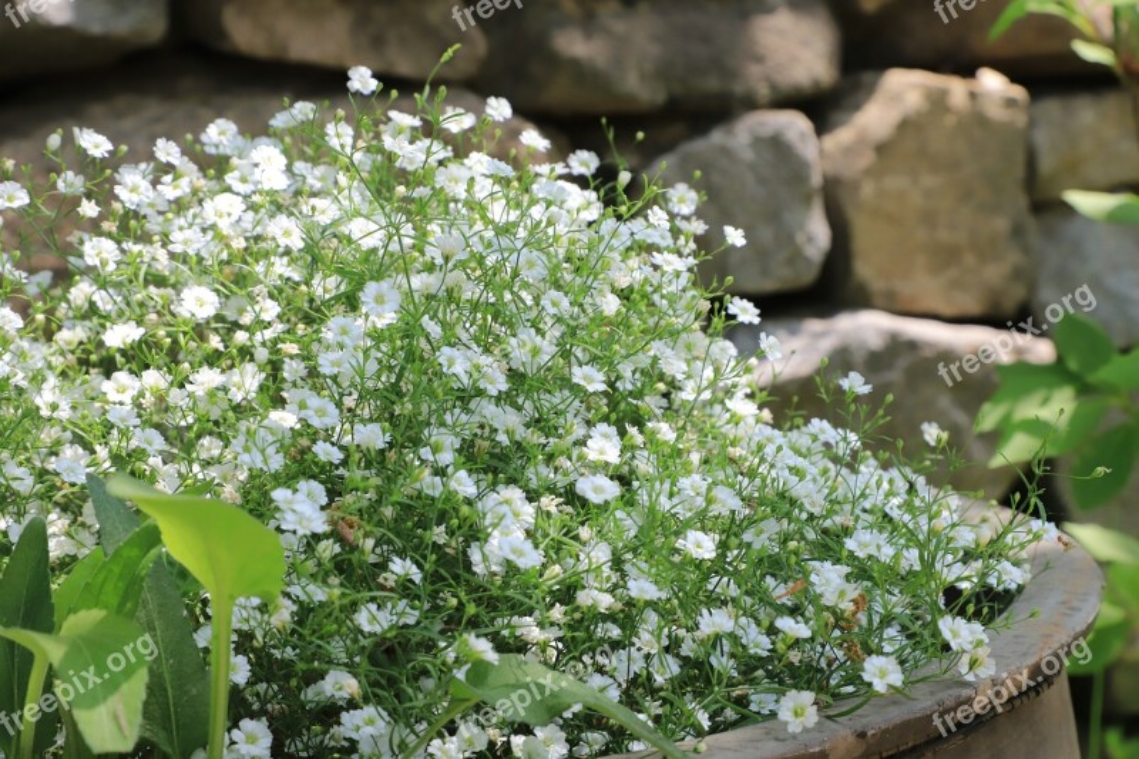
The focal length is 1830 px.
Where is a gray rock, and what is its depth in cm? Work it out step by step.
Position in the image: (899, 376)
Edges: (733, 331), (984, 399)
Size in the image = √((984 − 733)² + (399 − 331)²) = 260 px
Actual size ≈ 22.9 cm
Distance = focal length × actual size ÷ size in the image = 1830 × 22.9 ÷ 260 = 161.2 cm
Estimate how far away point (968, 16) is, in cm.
166.3
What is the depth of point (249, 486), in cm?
91.7
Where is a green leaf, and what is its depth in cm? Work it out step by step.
Position in the image: (170, 640)
Edges: (98, 480), (192, 751)
Size in the image = √((192 − 98)² + (751 − 480)²) = 287 px
Actual size ≈ 13.4 cm
Distance = focal length × actual size ÷ size in the image = 1830 × 13.4 ÷ 287 = 85.4 cm
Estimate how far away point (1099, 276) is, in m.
1.718
